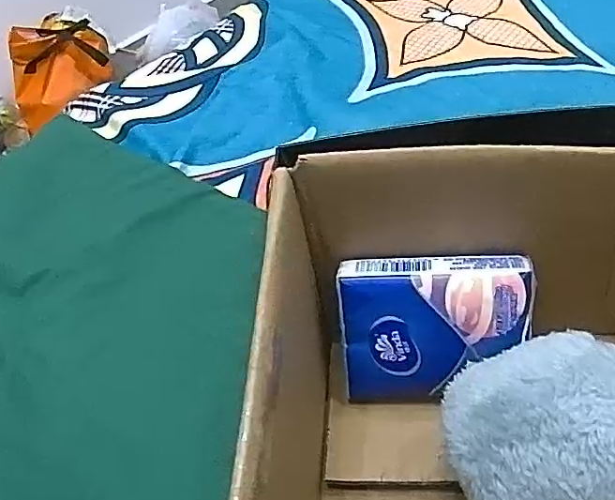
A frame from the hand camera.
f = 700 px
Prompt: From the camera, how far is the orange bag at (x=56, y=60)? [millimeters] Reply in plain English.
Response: The estimated depth of the orange bag at (x=56, y=60) from the camera is 1217 mm.

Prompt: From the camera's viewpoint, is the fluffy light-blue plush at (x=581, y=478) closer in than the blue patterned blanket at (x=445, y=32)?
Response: yes

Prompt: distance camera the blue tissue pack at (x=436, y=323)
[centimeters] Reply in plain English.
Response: The estimated depth of the blue tissue pack at (x=436, y=323) from the camera is 24.9 cm.

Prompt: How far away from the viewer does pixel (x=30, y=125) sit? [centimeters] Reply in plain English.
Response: Seen from the camera, pixel (x=30, y=125) lies at a depth of 127.0 cm.

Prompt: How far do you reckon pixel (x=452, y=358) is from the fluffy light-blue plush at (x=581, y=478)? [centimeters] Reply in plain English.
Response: Measured point to point, pixel (x=452, y=358) and the fluffy light-blue plush at (x=581, y=478) are 8.9 cm apart.

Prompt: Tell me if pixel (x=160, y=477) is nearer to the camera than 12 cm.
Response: no

